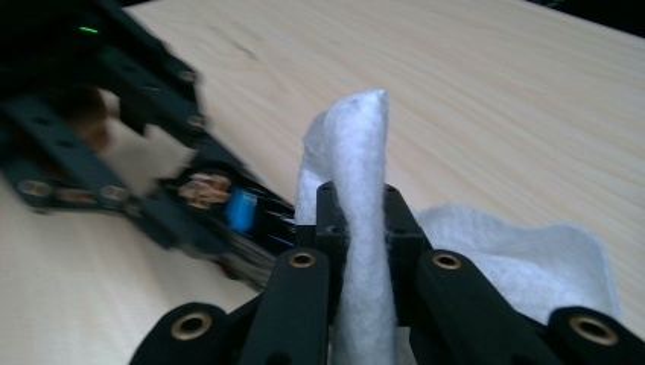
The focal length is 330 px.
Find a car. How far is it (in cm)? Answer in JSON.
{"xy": [245, 213], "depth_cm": 12.3}
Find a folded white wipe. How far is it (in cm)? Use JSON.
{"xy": [358, 152], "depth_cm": 9.2}
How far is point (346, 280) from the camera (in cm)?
7.6
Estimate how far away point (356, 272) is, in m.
0.076
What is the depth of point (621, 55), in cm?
32.3
